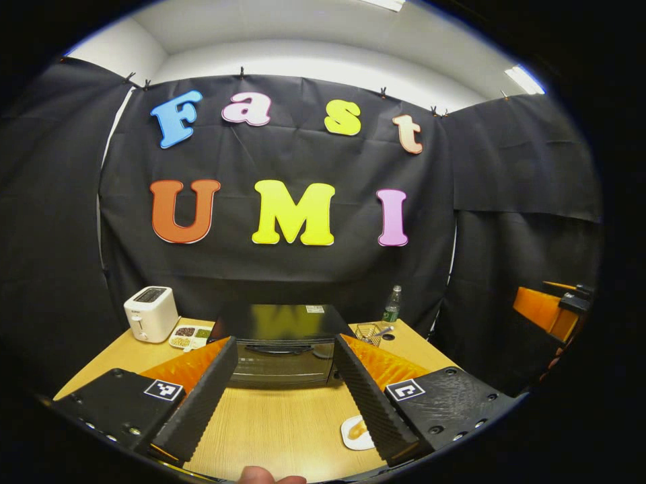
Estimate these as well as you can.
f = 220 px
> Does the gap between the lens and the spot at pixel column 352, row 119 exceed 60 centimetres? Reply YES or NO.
YES.
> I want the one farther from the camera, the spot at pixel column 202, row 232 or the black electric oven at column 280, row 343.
The spot at pixel column 202, row 232.
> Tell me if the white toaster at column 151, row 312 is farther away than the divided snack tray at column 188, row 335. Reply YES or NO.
NO.
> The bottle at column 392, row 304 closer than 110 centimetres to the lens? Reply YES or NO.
YES.
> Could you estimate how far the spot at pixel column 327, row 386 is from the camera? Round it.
40 centimetres.
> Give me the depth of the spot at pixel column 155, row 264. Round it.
65 centimetres.
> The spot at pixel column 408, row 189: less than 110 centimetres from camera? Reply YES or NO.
YES.
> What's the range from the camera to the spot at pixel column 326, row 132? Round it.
84 centimetres.
